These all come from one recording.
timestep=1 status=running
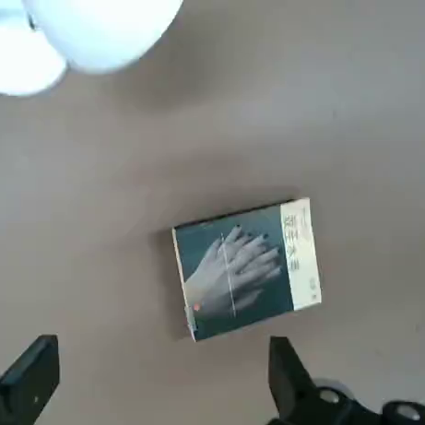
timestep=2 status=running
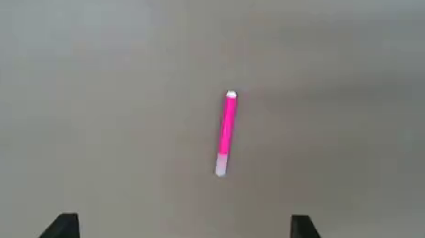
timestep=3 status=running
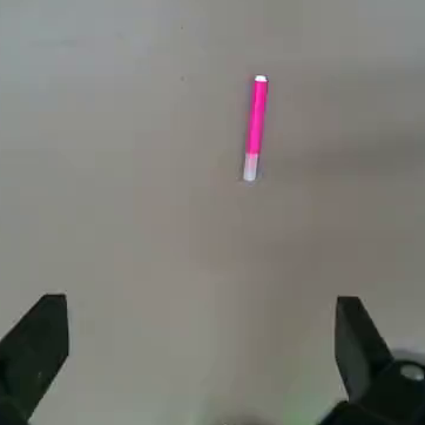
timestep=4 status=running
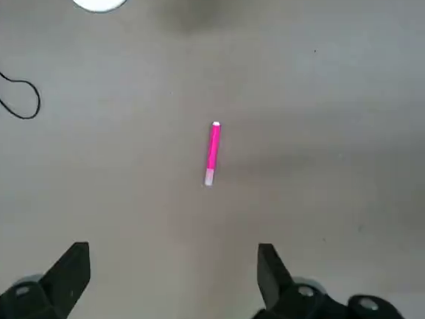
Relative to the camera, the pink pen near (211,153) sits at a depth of 583 mm.
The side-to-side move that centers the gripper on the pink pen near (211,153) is 44 mm to the right.
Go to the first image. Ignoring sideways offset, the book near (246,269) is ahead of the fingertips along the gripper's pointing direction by 349 mm.
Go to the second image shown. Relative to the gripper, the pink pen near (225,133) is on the right.
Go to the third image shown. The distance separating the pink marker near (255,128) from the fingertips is 416 mm.
